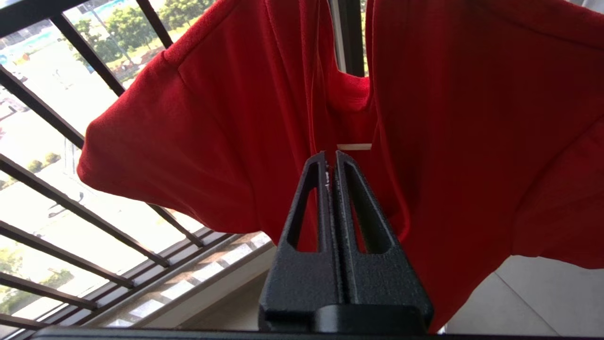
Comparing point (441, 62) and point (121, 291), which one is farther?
point (121, 291)

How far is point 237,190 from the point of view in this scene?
20.9 centimetres

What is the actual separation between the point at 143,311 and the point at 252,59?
1.121m

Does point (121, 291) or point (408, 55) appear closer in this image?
point (408, 55)

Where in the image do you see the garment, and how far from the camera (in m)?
(226,142), 0.196 m

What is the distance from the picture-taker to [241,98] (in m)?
0.187

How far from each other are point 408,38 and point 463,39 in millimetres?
24

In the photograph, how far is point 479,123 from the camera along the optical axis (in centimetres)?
15.5

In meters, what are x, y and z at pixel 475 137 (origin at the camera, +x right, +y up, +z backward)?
(0.090, 0.019, -0.158)

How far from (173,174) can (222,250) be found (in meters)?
0.952

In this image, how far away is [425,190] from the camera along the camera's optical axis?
6.68 inches

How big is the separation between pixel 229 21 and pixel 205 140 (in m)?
0.071

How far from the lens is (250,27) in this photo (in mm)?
166

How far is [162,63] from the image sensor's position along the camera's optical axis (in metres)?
0.176

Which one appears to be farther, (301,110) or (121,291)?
(121,291)

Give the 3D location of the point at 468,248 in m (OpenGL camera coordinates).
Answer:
(0.103, -0.046, -0.190)

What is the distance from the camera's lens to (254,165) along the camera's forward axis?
203 mm

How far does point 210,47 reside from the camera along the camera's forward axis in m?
0.168
